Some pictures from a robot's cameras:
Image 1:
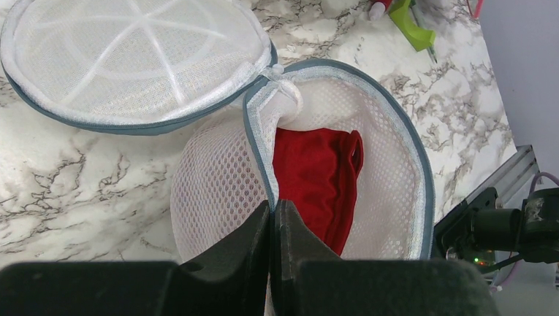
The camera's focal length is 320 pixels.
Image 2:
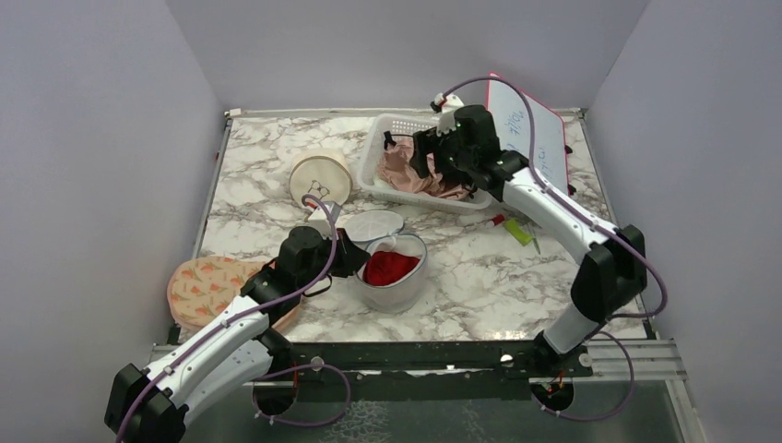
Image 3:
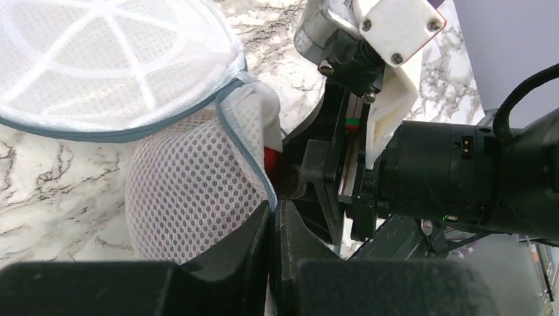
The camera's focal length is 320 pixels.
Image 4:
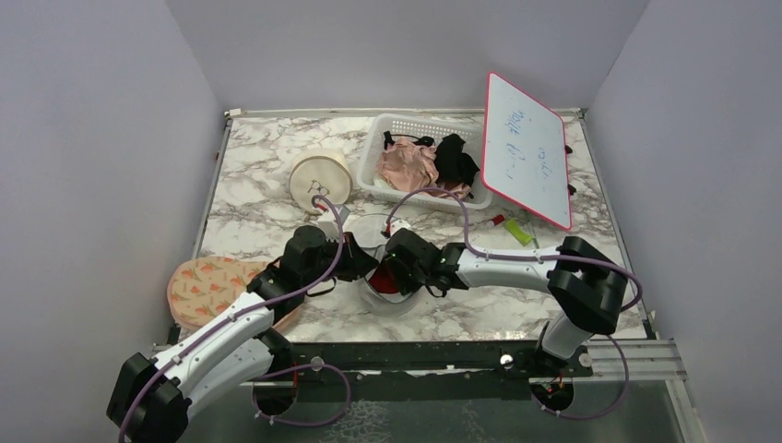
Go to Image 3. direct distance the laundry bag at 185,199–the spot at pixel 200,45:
3.8 inches.
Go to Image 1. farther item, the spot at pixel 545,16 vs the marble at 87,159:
The spot at pixel 545,16.
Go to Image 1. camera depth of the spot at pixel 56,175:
8.3 inches.
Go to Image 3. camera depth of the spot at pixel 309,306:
1.2 inches.
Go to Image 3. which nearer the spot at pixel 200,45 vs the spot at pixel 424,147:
The spot at pixel 424,147.
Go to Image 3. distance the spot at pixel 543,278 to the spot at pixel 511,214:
35.2 inches.
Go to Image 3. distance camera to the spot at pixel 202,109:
7.2 inches.
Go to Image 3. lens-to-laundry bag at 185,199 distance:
6.6 inches.
